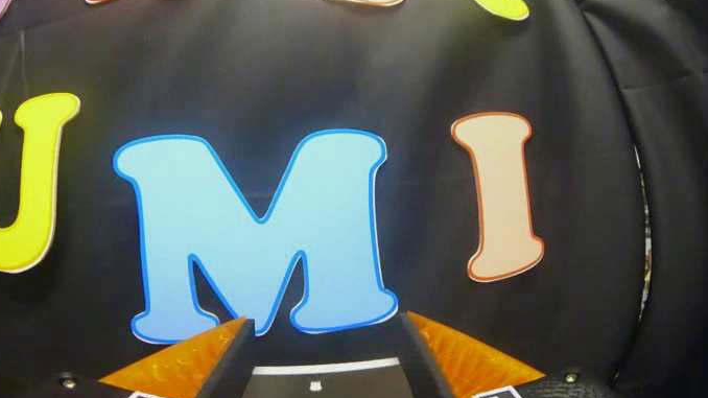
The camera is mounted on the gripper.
The estimated depth of point (417, 280) from the camera is 41.1 cm.
The image puts point (193, 46) at a depth of 35.3 cm.
Looking at point (453, 114) and point (166, 191), what sits nearer the lens is point (166, 191).
By my estimate, point (539, 387) is 7.2 cm from the camera.
The distance from the camera to point (499, 7) is 51.5 cm.
The distance from the camera to point (526, 317) is 46.4 cm.
Straight-line distance, point (166, 191) to point (193, 46): 21.7 cm.
